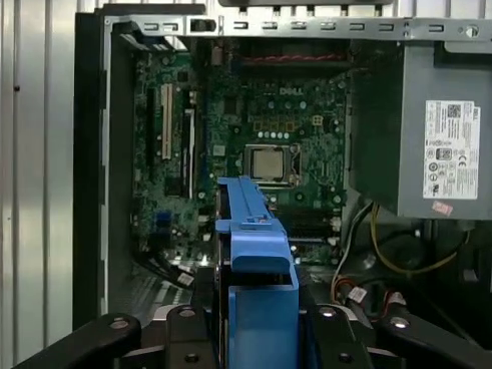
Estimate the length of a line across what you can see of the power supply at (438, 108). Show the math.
Physical size ≈ 13.8 cm
Edges: (437, 218), (440, 44)
Size in pixels = √((440 − 437)² + (218 − 44)²) = 174 px
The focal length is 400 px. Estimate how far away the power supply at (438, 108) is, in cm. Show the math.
Depth = focal length × physical size / size in pixels = 400 × 13.8 / 174 = 31.7 cm
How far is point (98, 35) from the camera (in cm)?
31.0
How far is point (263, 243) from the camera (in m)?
0.127
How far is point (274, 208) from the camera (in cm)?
45.8
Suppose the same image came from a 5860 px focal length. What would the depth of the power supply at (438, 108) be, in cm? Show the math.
Depth = focal length × physical size / size in pixels = 5860 × 13.8 / 174 = 464.8 cm
